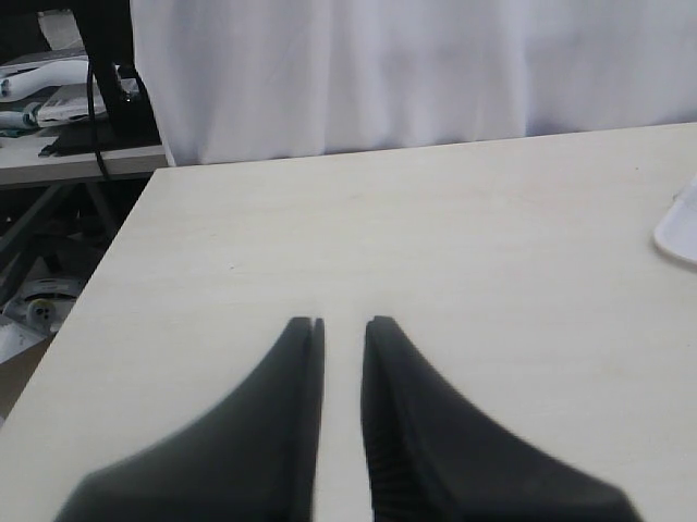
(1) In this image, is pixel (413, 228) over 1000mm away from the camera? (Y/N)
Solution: N
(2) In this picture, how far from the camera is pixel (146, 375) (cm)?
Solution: 38.2cm
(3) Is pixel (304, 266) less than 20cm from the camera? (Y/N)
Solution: N
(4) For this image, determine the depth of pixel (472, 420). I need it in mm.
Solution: 76mm
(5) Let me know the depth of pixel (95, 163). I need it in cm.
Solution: 74.3cm
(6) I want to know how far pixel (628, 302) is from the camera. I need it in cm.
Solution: 40.5cm
